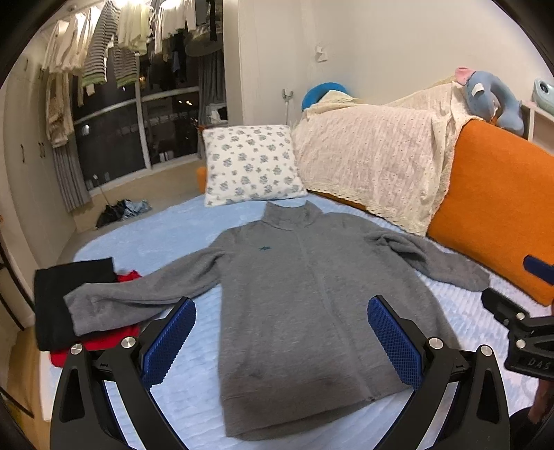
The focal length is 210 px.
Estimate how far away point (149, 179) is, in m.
2.19
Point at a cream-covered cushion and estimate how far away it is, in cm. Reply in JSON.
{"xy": [374, 163], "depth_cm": 69.3}
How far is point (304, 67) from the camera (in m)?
1.09
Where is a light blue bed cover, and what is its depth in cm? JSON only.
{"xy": [167, 222], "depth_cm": 81.4}
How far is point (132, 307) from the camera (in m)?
0.37
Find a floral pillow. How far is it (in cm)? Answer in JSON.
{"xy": [252, 164], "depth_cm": 85.8}
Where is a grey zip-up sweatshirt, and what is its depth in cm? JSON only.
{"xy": [294, 294], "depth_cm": 46.8}
